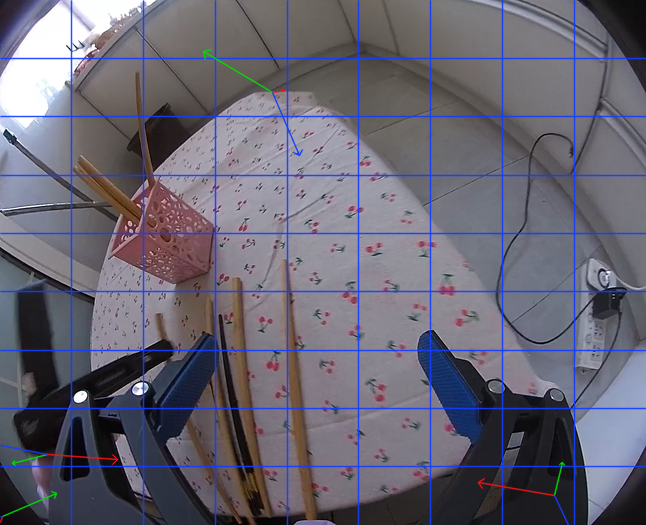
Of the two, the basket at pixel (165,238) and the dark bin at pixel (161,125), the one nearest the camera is the basket.
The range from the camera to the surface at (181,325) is 25.0 cm.
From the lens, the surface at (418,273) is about 17.9 cm away.
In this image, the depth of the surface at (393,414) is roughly 14.7 cm.
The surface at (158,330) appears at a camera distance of 26.1 cm.
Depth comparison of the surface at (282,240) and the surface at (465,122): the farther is the surface at (465,122).
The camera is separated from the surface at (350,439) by 14.9 cm.
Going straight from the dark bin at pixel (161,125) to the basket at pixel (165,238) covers 83.8 cm.
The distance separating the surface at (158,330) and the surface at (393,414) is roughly 28.0 cm.
